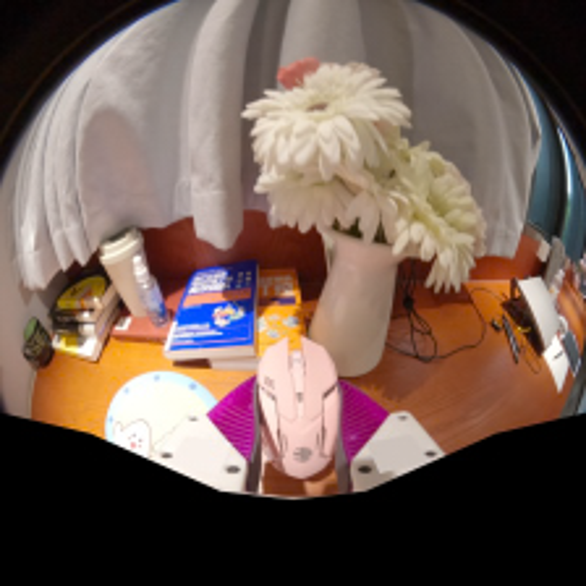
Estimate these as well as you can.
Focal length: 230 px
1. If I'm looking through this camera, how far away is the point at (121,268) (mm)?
293 mm
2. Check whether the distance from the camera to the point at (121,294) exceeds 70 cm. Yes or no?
no
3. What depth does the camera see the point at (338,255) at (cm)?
25.1 cm
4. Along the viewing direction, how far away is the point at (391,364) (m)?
0.342 m
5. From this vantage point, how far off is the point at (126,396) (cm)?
26.6 cm
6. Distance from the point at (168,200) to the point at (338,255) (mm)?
292 mm
